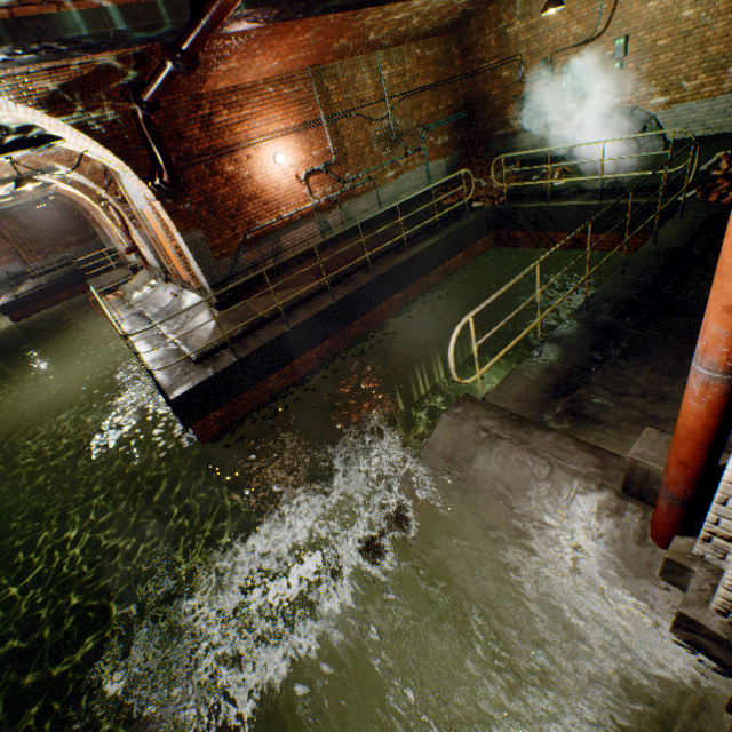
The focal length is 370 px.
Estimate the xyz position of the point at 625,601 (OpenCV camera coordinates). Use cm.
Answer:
(179, 162, 253)

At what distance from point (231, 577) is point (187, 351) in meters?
5.57

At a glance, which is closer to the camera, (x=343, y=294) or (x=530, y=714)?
(x=530, y=714)

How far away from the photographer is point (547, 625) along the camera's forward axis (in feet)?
8.50

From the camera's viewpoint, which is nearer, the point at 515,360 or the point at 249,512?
the point at 249,512

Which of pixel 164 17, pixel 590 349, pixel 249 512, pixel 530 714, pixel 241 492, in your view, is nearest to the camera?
pixel 530 714

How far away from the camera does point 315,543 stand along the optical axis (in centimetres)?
889

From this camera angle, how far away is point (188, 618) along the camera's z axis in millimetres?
8695

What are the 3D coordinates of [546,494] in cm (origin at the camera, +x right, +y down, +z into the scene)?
(154, 110, 313)

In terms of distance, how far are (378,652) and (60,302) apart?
1205 inches

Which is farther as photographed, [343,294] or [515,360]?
[515,360]

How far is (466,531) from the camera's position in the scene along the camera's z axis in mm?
3273

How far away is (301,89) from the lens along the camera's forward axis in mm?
8781

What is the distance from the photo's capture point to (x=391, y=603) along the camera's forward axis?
129 inches

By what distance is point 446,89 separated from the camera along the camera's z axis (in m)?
11.5

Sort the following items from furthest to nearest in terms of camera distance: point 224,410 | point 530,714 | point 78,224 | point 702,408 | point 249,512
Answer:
point 78,224
point 249,512
point 224,410
point 530,714
point 702,408

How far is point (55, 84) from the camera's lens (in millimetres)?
5051

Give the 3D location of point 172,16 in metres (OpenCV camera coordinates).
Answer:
(-1.72, -3.10, 3.25)

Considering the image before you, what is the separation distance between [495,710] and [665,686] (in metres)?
1.02

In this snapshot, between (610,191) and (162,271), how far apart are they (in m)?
13.5

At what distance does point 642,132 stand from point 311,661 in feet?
41.2

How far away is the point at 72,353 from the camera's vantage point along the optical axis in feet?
84.2

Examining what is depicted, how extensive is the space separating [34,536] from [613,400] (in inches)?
679
